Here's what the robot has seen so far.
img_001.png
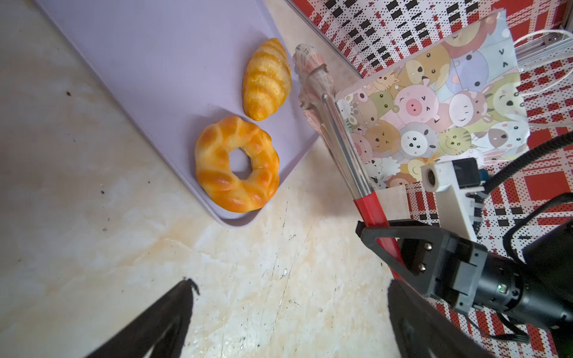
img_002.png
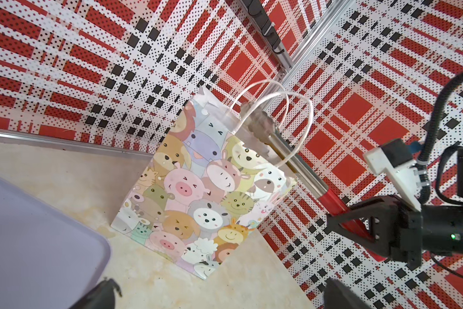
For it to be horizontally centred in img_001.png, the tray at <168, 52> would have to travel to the right.
